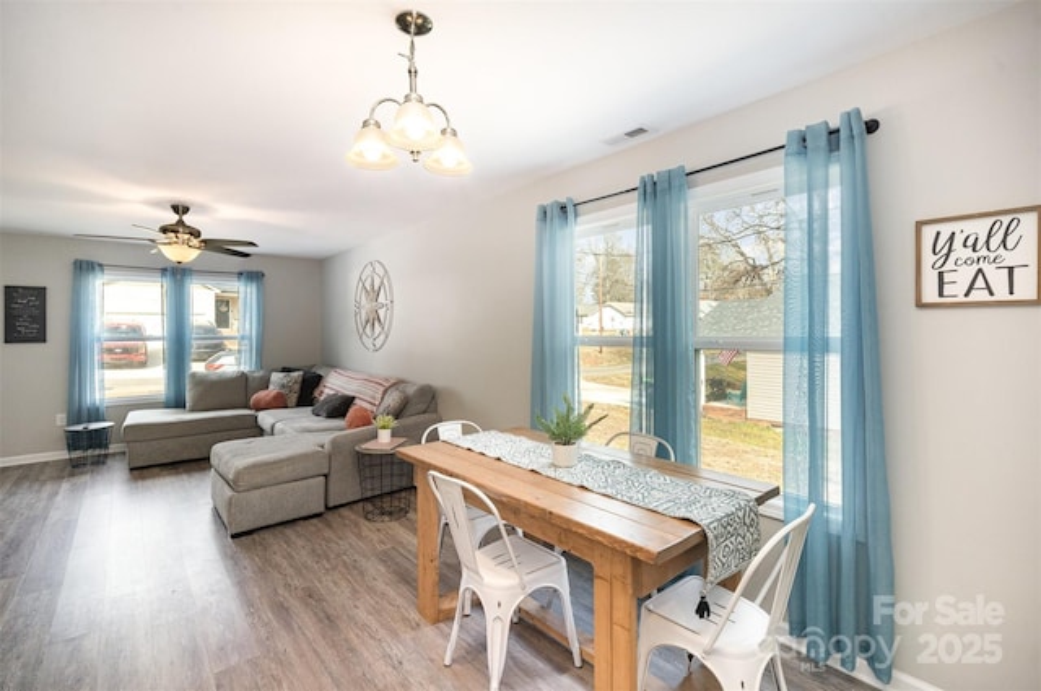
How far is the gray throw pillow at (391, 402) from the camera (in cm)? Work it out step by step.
Edge pixels: (397, 386), (382, 415)
Actual span ~ 30.2 cm
Apparent span = sqrt((397 - 382)**2 + (415 - 386)**2) = 33 px
Focal length ~ 470 px
Depth = focal length * actual span / apparent span = 470 * 30.2 / 33 = 430.1 cm
